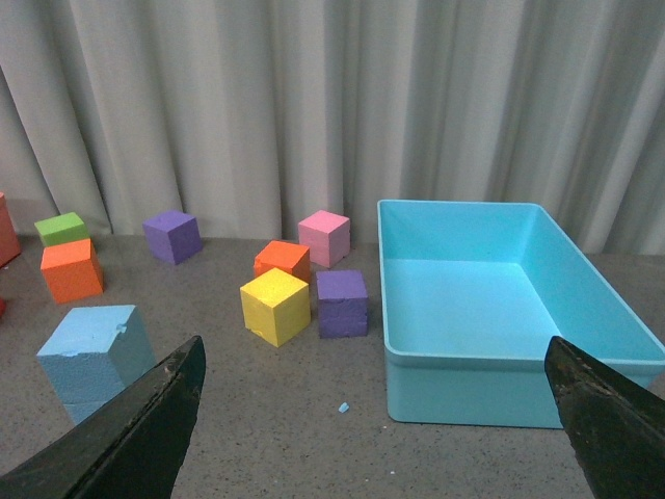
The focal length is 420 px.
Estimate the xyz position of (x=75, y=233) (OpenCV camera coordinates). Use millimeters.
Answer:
(-407, -34, 648)

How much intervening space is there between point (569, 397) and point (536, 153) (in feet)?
2.218

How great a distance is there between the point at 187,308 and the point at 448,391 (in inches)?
14.19

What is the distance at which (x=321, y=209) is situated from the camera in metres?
0.702

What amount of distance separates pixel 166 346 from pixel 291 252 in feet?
0.645

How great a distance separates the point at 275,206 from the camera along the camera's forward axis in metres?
0.718

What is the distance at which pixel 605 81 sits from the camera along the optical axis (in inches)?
23.51

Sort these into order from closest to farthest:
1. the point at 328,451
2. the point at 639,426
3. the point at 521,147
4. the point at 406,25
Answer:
1. the point at 639,426
2. the point at 328,451
3. the point at 406,25
4. the point at 521,147

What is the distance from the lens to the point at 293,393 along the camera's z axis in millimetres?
433

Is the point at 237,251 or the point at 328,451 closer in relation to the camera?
the point at 328,451

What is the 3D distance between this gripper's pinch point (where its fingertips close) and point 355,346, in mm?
402

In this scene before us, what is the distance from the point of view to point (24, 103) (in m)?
0.607

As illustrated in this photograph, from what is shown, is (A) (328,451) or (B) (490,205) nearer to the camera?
(A) (328,451)

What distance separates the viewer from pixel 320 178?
67.3 centimetres

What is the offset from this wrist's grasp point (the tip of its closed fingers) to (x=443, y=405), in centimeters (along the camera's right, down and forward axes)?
(9.3, 11.6, 27.8)

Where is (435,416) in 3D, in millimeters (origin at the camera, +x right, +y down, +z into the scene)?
(97, 153, 389)

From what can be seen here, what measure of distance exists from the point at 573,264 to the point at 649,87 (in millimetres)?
306

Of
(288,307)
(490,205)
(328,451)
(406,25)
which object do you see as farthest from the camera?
(490,205)

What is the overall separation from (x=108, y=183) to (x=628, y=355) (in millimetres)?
766

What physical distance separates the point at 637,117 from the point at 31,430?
0.851m

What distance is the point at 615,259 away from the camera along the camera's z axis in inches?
26.86

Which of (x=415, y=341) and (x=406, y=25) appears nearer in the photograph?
(x=415, y=341)

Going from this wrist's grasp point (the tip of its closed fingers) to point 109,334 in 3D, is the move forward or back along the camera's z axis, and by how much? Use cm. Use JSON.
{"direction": "forward", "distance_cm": 23.8}

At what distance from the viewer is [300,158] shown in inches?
26.76

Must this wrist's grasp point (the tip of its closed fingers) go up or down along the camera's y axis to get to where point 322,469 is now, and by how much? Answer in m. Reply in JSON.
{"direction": "down", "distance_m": 0.165}

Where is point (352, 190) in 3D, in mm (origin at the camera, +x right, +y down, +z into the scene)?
(34, -112, 724)

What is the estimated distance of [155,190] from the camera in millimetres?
687
